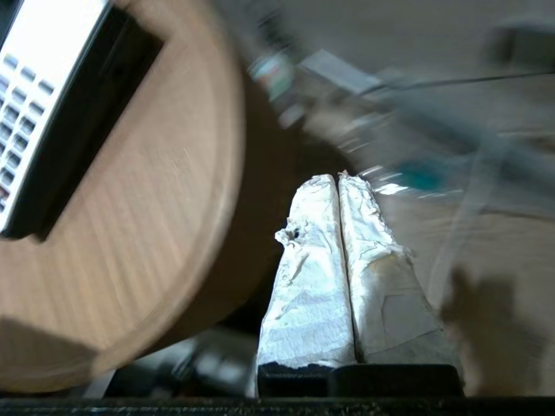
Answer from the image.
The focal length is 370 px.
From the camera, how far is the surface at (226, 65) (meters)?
Maybe 0.286 m.

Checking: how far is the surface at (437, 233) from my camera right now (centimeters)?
The surface at (437, 233) sits about 77.4 cm away.

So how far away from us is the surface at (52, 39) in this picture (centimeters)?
It's about 29.0 cm away.

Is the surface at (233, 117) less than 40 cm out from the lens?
yes

